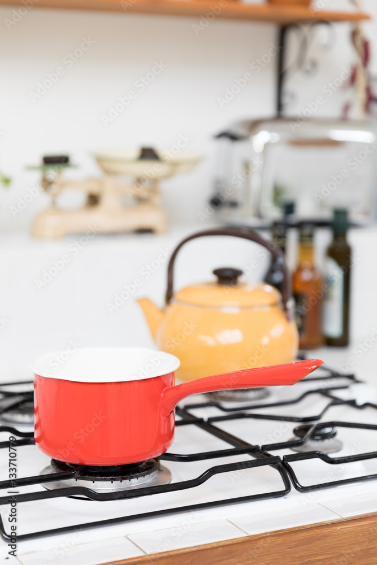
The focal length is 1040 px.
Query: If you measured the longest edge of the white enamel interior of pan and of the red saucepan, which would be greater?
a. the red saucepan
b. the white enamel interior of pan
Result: a. the red saucepan
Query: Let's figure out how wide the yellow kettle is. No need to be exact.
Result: 0.2 m.
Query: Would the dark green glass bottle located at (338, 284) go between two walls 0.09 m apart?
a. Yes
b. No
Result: a. Yes
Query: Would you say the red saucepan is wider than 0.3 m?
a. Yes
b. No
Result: b. No
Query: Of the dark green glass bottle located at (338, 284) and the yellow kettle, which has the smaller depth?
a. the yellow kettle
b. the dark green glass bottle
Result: a. the yellow kettle
